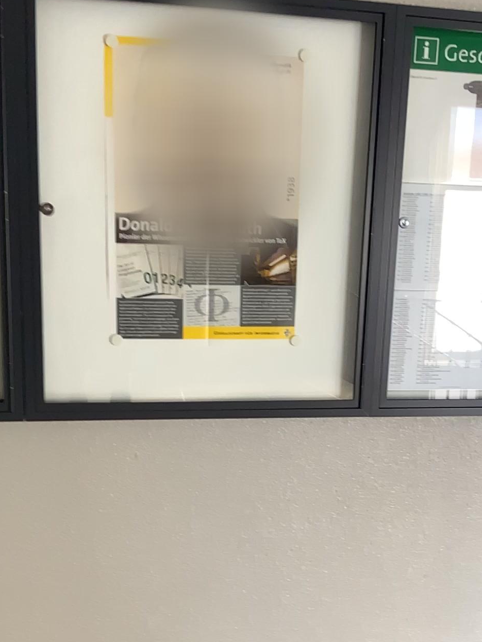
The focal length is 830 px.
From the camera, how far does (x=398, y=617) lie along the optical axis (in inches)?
100

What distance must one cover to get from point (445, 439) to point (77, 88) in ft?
4.74

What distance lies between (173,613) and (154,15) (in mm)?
1670

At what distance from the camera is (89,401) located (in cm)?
230

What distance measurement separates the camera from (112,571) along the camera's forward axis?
93.7 inches

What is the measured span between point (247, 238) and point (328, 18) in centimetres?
61

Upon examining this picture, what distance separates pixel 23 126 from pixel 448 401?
4.61 feet

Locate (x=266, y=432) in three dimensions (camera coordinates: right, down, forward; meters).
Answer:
(0.08, 0.32, 2.39)

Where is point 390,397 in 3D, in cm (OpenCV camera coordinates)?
(44, 22, 241)

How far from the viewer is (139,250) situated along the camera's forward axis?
2259mm

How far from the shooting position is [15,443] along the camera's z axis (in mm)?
2296

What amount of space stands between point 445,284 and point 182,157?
840 mm

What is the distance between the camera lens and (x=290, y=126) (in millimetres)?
2278

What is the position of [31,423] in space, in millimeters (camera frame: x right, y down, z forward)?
(-576, 285, 2292)

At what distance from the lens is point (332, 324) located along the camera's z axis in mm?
2383

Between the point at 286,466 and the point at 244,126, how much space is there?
3.19ft

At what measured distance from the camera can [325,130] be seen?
2.29 m

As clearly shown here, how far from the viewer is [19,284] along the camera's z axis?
2193 mm
